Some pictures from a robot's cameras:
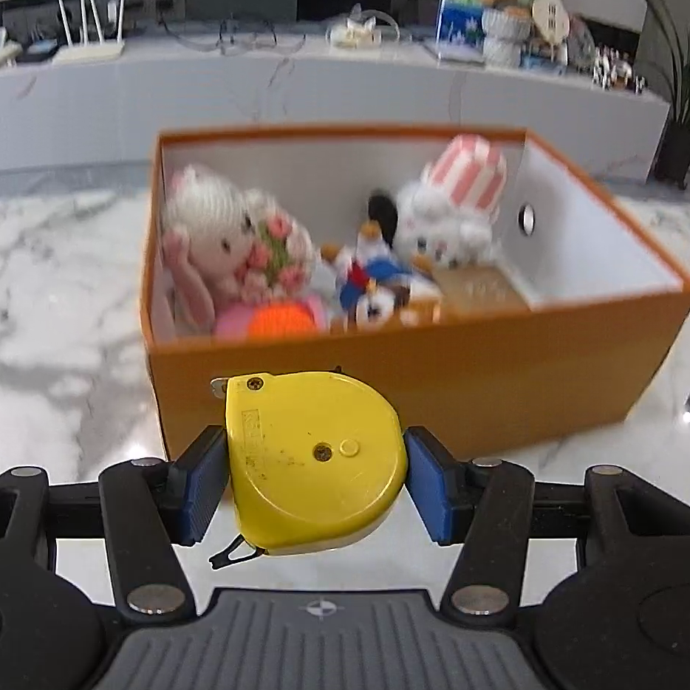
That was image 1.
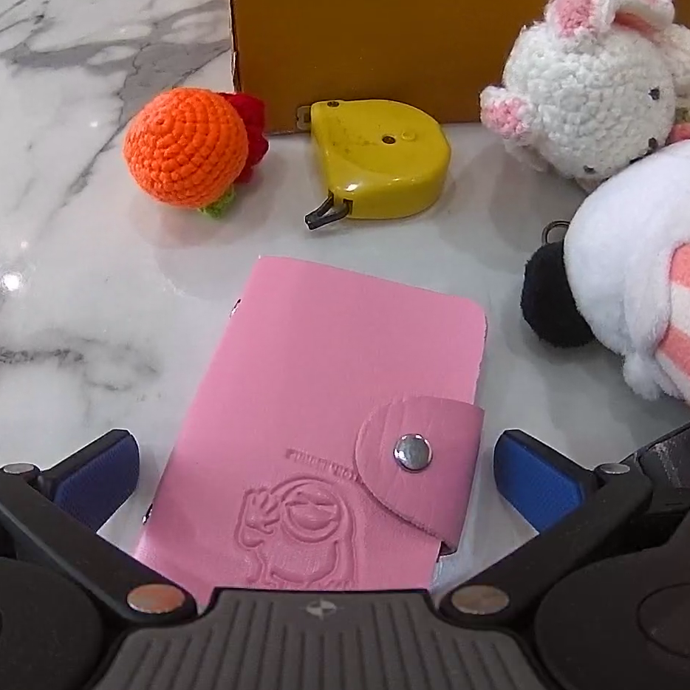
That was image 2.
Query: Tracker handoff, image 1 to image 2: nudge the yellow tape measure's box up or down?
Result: up
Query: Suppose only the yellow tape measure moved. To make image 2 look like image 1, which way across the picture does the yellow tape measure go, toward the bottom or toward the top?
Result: toward the bottom
